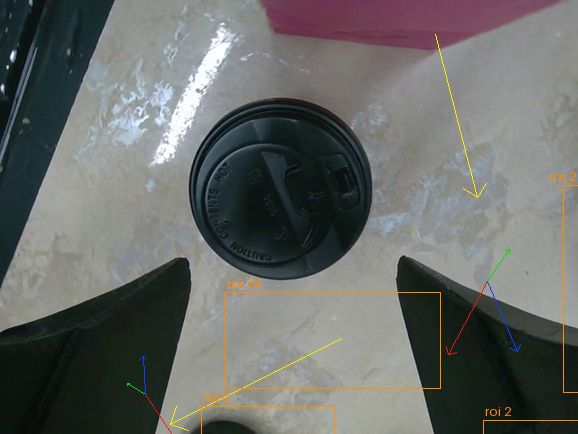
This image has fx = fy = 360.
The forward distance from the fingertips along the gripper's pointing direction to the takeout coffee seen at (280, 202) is 1.2 inches.
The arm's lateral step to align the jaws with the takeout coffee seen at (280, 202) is 0.2 inches to the left.
